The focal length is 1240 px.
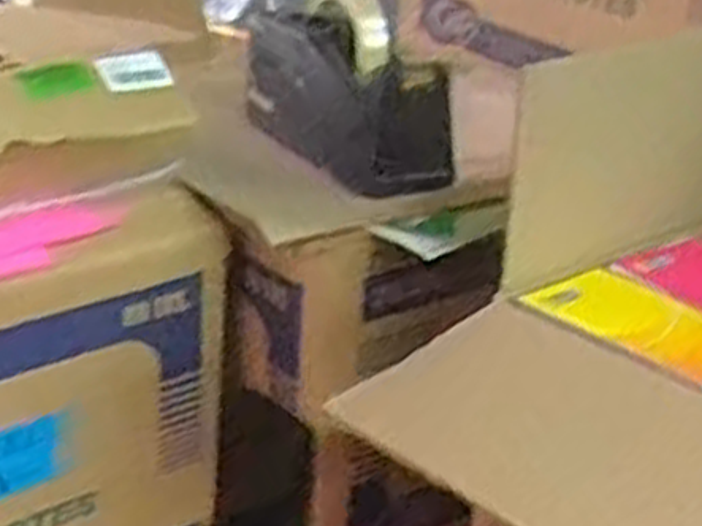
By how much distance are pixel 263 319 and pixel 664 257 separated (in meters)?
0.268

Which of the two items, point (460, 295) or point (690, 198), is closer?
point (460, 295)

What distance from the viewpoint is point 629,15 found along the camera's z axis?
1.041 m

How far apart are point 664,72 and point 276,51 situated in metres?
0.289

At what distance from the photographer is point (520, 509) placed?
578mm

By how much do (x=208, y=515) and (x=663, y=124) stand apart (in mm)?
448

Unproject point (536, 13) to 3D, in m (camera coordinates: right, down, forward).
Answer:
(0.166, -0.223, 1.114)

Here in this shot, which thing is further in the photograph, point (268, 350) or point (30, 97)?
point (268, 350)

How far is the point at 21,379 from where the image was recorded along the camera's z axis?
0.762m

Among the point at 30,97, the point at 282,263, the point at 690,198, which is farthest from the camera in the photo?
the point at 690,198

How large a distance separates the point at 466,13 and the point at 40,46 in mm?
457

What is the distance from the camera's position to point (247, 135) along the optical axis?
956mm

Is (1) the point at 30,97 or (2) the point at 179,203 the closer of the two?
(1) the point at 30,97

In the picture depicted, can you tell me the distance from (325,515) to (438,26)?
0.549 m

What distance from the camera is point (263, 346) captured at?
0.856 metres

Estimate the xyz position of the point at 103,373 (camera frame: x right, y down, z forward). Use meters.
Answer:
(-0.160, 0.071, 0.793)

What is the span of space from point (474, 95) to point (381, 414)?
458 mm

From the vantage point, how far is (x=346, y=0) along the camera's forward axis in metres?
0.891

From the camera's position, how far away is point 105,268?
78.9 centimetres

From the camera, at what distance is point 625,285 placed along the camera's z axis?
76.1 centimetres

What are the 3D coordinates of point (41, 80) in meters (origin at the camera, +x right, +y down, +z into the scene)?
(-0.189, -0.112, 0.748)

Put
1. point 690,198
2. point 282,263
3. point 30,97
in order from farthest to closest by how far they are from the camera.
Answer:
point 690,198 > point 282,263 > point 30,97

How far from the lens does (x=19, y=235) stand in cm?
76.0
